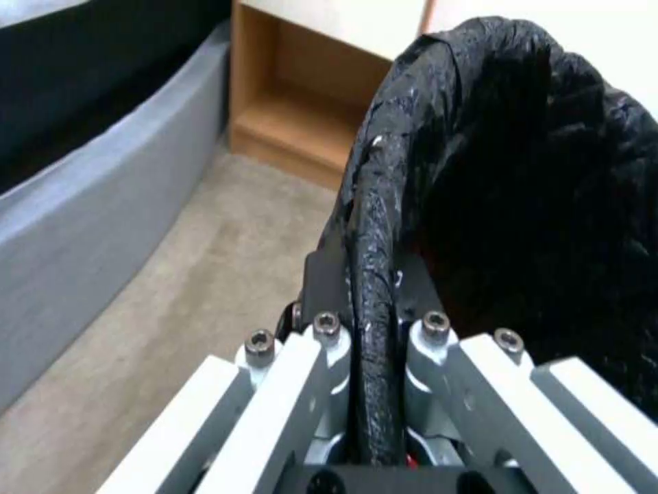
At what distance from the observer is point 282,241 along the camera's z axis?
715mm

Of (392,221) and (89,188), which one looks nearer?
(392,221)

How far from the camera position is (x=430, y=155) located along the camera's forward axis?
0.458 feet

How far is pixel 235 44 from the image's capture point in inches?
29.26

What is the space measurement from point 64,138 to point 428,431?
52.2 cm

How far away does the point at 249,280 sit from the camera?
631 mm

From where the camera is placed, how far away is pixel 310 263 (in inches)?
4.33

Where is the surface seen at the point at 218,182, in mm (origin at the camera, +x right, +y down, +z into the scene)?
(-257, -112, 780)

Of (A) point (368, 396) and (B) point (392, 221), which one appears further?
(B) point (392, 221)

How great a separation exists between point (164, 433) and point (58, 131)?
0.495 metres

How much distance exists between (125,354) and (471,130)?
20.68 inches

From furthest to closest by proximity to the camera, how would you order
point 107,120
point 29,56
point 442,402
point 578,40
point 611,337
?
point 578,40
point 107,120
point 29,56
point 611,337
point 442,402

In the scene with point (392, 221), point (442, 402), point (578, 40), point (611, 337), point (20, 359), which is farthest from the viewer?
point (578, 40)

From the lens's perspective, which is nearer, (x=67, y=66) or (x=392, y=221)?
(x=392, y=221)

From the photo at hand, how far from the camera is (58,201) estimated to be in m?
0.406

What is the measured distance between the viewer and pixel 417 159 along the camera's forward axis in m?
0.132

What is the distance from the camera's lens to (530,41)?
148 mm

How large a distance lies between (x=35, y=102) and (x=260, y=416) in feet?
1.583

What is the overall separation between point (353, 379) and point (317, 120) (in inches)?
35.38

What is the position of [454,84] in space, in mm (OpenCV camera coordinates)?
(51, -50, 136)

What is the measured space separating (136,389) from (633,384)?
53.5 cm

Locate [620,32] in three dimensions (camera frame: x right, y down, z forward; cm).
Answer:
(74.5, -41.1, 85.2)

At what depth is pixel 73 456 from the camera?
40.6cm
